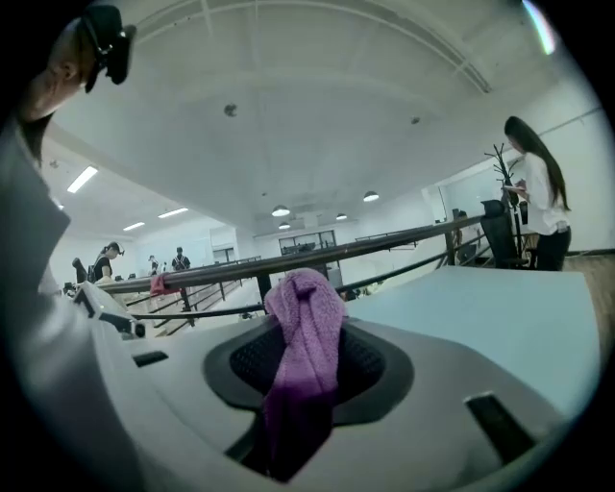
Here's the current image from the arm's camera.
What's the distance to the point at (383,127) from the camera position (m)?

2.74

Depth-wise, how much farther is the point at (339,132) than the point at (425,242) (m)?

0.39

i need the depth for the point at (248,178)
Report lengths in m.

3.95

